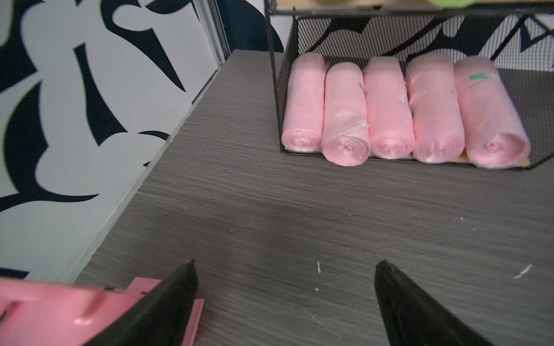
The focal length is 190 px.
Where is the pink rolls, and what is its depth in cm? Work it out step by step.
Position in the image: (390, 110)
Opposite edges: (367, 110), (409, 105)
Apparent size = √((409 − 367)² + (110 − 105)²) = 42 px
Real size ≈ 4.8 cm
Distance = focal length × real size / apparent size = 190 × 4.8 / 42 = 21.7 cm
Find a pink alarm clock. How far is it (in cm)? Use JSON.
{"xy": [59, 311], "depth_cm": 8.3}
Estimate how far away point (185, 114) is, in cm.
42.3
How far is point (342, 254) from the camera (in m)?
0.194
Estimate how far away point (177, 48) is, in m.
0.381
